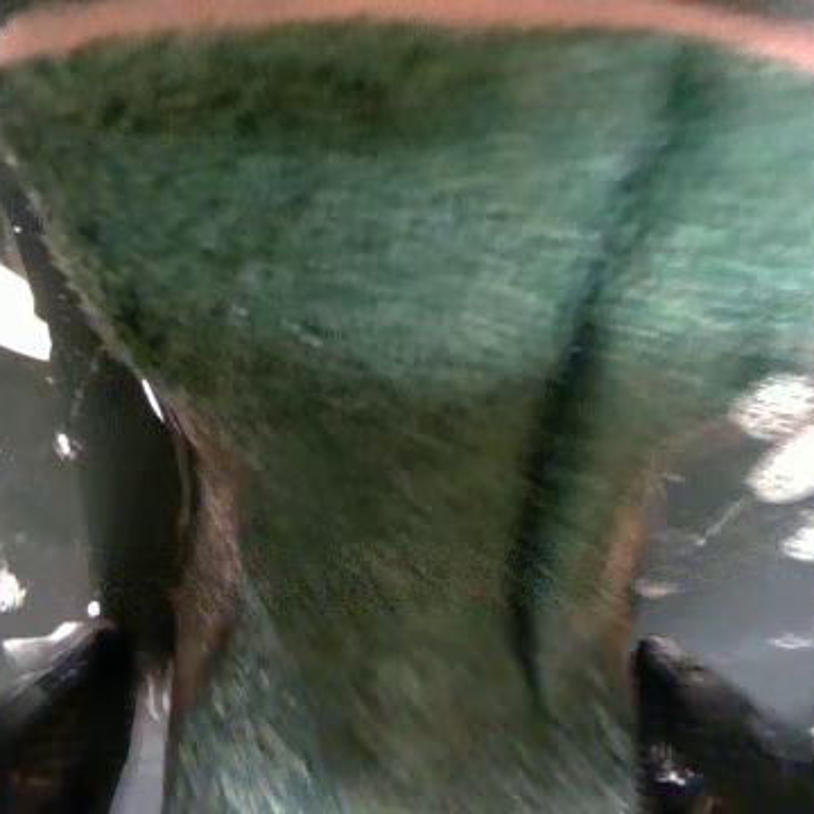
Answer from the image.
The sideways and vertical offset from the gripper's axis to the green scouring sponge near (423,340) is 5 mm right and 49 mm up.
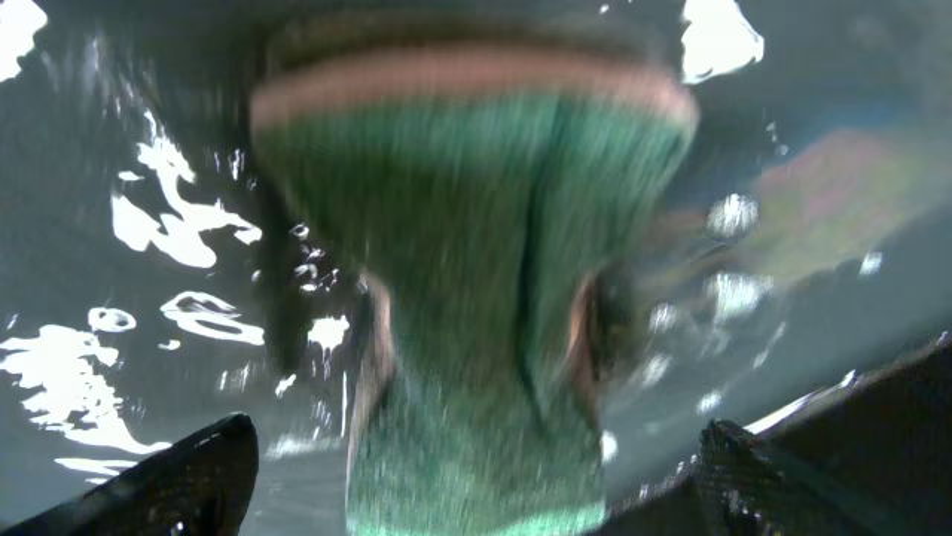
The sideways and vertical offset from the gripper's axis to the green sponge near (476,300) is 1 mm right and 33 mm up.
